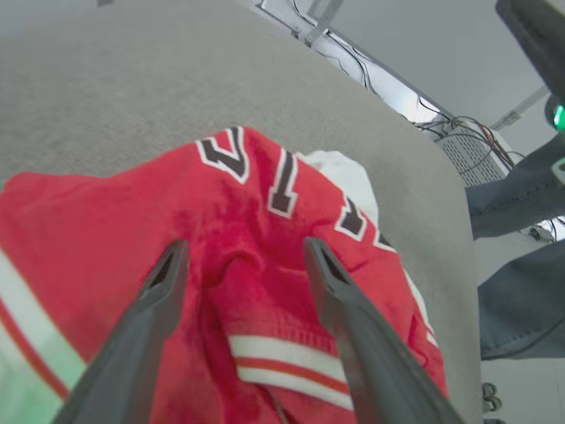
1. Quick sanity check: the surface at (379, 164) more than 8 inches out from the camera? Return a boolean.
True
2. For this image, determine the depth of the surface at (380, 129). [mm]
373 millimeters or so.
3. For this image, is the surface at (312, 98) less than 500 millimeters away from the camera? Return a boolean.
True
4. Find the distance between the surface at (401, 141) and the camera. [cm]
Estimated at 38.5 centimeters.
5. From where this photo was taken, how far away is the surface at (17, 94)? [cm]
The depth is 17.5 centimeters.
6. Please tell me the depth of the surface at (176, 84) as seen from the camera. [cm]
It's roughly 24.5 centimeters from the lens.
